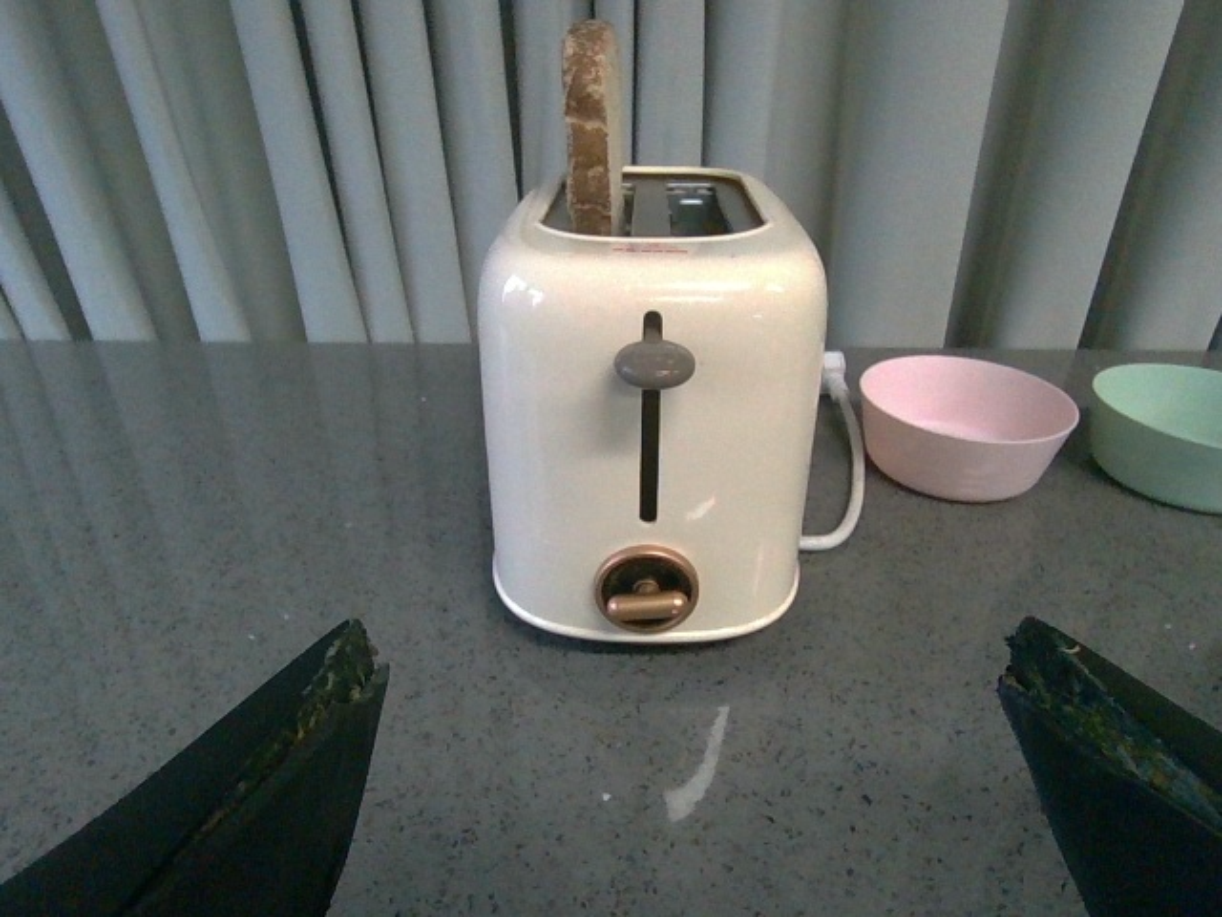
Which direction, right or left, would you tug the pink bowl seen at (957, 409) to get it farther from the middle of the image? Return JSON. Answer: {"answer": "right"}
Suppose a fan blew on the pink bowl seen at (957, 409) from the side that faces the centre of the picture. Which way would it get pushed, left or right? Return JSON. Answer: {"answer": "right"}
